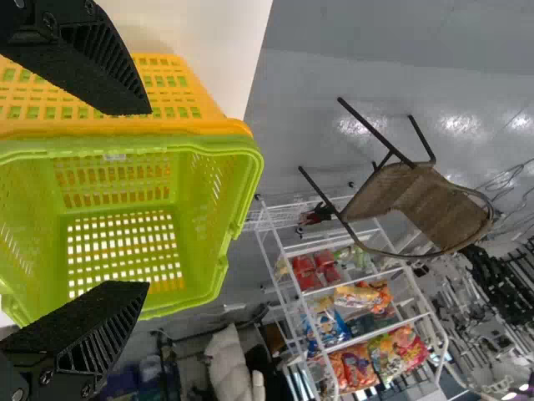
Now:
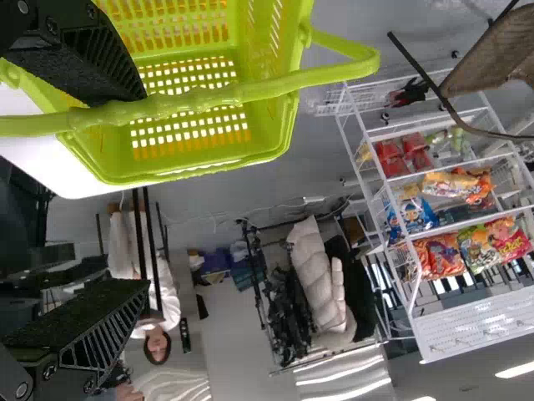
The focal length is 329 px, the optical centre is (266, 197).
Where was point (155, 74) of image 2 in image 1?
[100, 225]
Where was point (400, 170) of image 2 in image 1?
[314, 283]
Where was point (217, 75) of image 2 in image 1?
[156, 227]
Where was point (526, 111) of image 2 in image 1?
[410, 227]
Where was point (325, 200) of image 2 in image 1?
[246, 307]
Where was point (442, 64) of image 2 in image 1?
[342, 192]
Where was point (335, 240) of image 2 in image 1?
[255, 350]
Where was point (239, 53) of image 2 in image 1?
[178, 208]
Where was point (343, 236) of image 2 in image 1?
[263, 344]
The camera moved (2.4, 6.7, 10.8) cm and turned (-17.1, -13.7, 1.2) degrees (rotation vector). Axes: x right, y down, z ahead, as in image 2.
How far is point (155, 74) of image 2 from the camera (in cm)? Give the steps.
Same point in image 1: (100, 225)
Lens distortion: small
With the camera's turn undone = (100, 225) rotated by (17.1, 13.7, -1.2) degrees = (188, 130)
Shift in y = 130 − 74 = 56 px
Pixels from centre = 130 − 197 = -67 px
Depth = (focal length × move down − pixels from centre × move ahead) ÷ shift = (329 × 6.7 − (-67) × 10.8) ÷ 56 = (2204.3 − (-723.6)) ÷ 56 = 2927.9 ÷ 56 = 52.3 cm
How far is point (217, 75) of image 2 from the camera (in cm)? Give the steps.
Same point in image 1: (156, 227)
Lens distortion: small
With the camera's turn undone = (156, 227) rotated by (17.1, 13.7, -1.2) degrees = (237, 130)
Shift in y = 130 − 75 = 55 px
Pixels from centre = 130 − 197 = -67 px
Depth = (focal length × move down − pixels from centre × move ahead) ÷ shift = (329 × 6.7 − (-67) × 10.8) ÷ 55 = (2204.3 − (-723.6)) ÷ 55 = 2927.9 ÷ 55 = 53.2 cm
